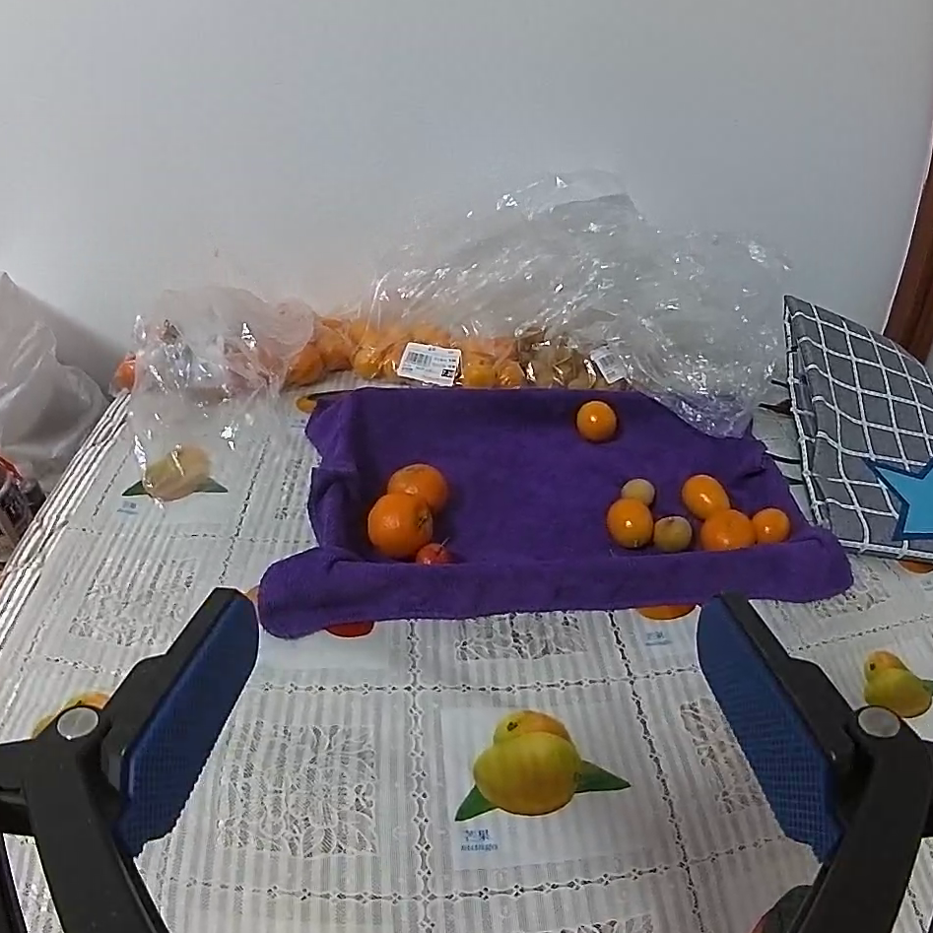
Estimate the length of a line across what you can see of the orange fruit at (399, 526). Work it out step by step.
Real span ≈ 4.1 cm
Endpoints: (366, 526), (432, 526)
Apparent span = 432 − 366 = 66 px
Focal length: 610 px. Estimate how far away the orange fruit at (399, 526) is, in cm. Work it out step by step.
Depth = focal length × real span / apparent span = 610 × 4.1 / 66 = 37.9 cm
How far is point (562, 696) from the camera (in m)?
0.311
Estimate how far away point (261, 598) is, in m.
0.328
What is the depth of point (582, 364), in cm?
57.3
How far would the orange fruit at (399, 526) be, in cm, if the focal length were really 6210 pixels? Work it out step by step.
Depth = focal length × real span / apparent span = 6210 × 4.1 / 66 = 385.8 cm
